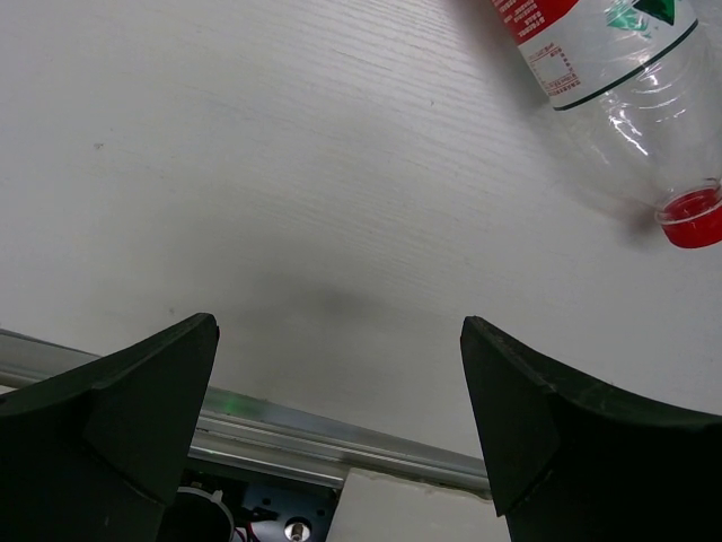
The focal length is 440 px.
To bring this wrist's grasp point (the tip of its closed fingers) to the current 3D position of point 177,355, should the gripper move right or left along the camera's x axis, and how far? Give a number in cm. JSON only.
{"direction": "left", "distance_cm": 4.2}

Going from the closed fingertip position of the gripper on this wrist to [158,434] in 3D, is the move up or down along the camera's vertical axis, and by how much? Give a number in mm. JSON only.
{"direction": "down", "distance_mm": 22}

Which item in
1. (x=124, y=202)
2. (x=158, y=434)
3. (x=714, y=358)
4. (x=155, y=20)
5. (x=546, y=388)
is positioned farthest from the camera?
(x=714, y=358)

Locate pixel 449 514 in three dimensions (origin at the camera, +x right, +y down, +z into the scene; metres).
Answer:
(0.071, 0.175, 0.321)

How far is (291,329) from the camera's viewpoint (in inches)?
11.15

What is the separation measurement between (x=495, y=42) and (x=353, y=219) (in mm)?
121

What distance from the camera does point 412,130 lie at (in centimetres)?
24.6

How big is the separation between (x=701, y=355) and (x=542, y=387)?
280 millimetres

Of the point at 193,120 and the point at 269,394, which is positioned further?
the point at 269,394

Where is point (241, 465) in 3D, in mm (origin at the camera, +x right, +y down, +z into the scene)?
(-80, 137, 318)

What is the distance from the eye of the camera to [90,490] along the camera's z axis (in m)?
0.081

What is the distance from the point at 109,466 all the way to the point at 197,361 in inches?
1.90

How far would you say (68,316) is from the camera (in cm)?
28.1

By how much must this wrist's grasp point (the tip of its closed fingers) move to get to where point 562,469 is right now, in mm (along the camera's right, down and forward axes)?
(42, 17, -72)

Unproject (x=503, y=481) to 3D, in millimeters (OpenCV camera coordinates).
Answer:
(37, 51, 108)

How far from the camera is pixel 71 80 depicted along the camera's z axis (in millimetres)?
238

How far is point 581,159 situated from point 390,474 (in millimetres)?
243

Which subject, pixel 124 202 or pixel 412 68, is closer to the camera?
pixel 412 68

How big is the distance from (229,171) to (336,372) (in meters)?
0.143

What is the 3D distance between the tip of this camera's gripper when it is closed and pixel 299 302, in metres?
0.131

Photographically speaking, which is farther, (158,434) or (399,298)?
(399,298)

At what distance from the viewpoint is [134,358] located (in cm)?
10.3

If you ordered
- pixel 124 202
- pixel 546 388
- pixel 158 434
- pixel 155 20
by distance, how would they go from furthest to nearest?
pixel 124 202 → pixel 155 20 → pixel 158 434 → pixel 546 388

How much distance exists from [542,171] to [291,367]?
0.640 ft

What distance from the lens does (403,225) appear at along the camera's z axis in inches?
10.33

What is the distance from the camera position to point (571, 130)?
0.235m

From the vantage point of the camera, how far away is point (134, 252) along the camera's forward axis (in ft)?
0.879
